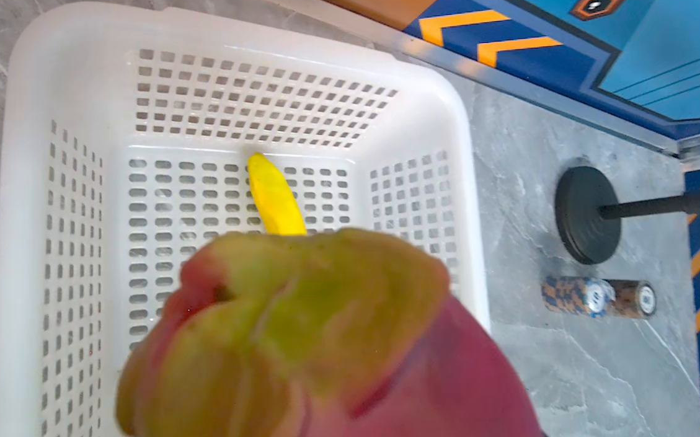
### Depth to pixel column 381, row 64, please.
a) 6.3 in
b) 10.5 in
b

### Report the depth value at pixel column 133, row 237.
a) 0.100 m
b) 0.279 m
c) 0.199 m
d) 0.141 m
b

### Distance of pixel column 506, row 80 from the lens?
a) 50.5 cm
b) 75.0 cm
a

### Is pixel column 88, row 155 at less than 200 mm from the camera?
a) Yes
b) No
b

